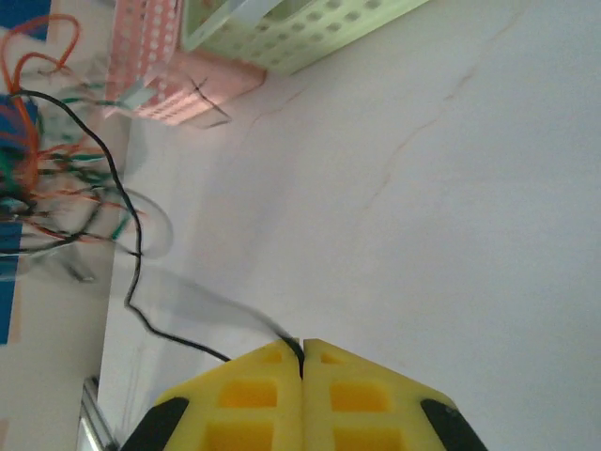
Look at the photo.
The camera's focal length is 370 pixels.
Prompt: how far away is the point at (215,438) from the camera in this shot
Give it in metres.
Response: around 0.060 m

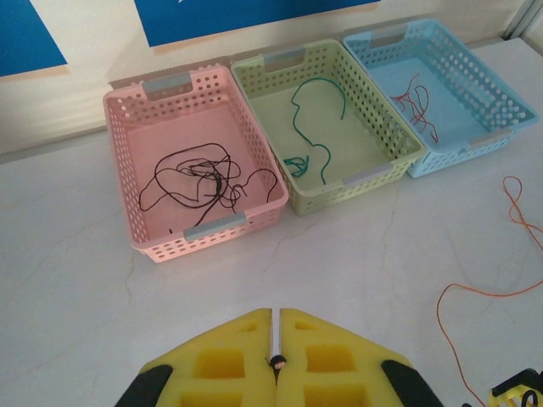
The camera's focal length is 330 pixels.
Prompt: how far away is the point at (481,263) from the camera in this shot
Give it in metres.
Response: around 0.483 m

